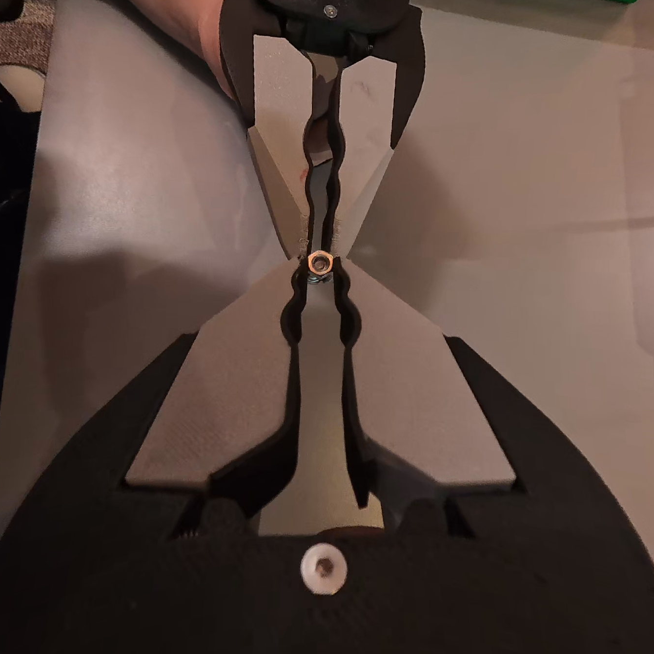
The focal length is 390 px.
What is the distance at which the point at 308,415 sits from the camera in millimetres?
263

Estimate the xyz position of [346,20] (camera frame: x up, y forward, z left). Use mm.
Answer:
(132, 159, -8)

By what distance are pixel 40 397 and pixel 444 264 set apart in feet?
0.917

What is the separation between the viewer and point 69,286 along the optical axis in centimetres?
24.7

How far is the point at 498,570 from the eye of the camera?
52 millimetres

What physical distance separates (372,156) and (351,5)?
0.067 m

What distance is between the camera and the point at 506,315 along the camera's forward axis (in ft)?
0.963

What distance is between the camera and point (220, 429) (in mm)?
74

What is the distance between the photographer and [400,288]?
0.927ft

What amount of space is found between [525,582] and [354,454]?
0.106 ft

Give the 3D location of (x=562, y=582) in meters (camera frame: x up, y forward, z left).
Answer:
(-0.033, 0.055, -0.031)

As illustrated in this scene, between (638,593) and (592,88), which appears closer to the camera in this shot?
(638,593)

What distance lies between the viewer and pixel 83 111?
25.9 centimetres

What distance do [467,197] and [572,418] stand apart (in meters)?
0.179

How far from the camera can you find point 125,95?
0.868ft

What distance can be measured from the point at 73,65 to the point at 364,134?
0.241m

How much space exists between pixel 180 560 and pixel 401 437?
0.040 m

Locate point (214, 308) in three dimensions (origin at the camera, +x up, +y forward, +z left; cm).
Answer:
(1.4, 26.0, 7.6)

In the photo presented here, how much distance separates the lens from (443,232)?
29.3cm
